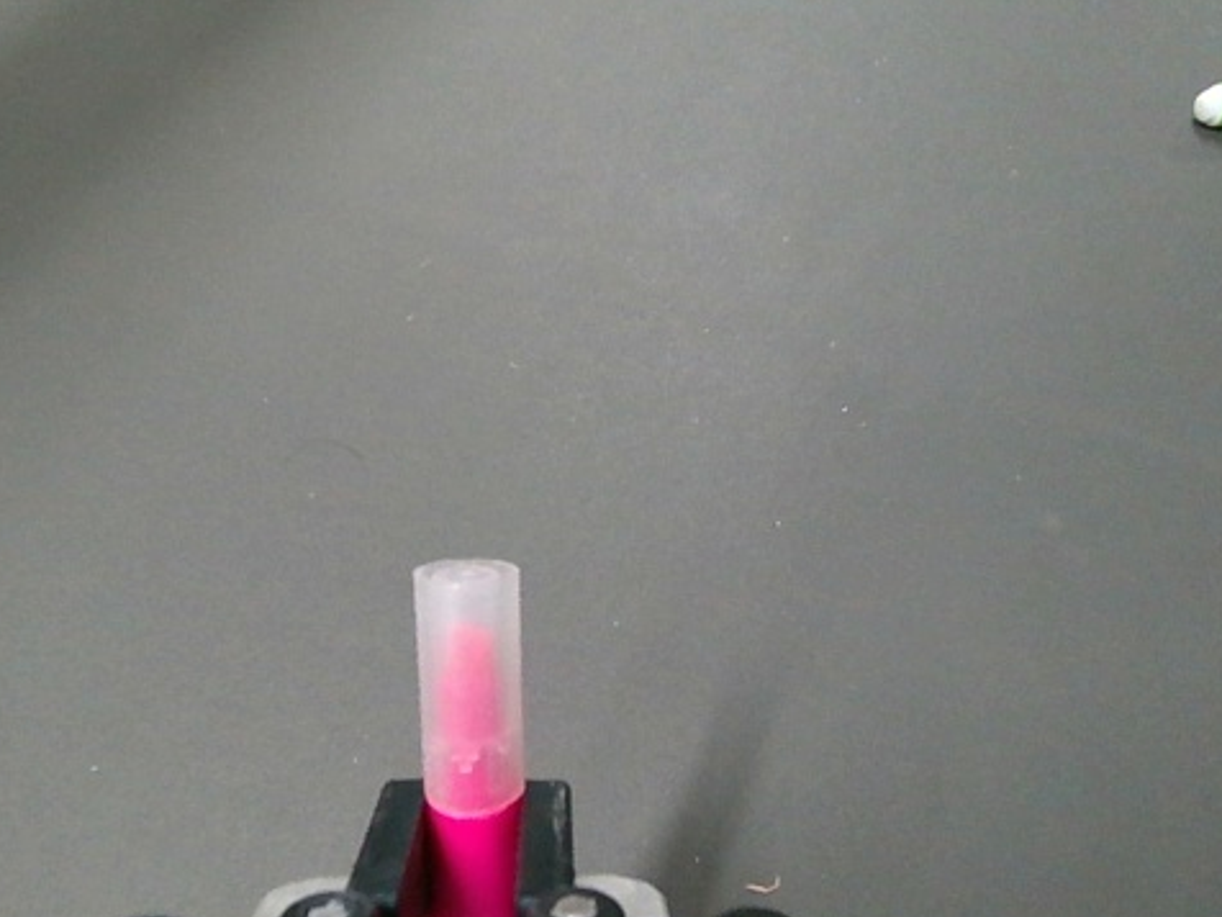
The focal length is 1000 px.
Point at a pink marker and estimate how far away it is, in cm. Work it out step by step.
Location: (468, 625)
Opposite edges: (429, 839), (516, 835)
Apparent span = √((516 - 429)² + (839 - 835)²) = 87 px
Physical span ≈ 1.3 cm
Distance = focal length × physical span / apparent span = 1000 × 1.3 / 87 = 14.9 cm
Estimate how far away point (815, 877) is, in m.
0.256
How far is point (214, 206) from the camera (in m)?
0.402
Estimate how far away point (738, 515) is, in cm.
31.3
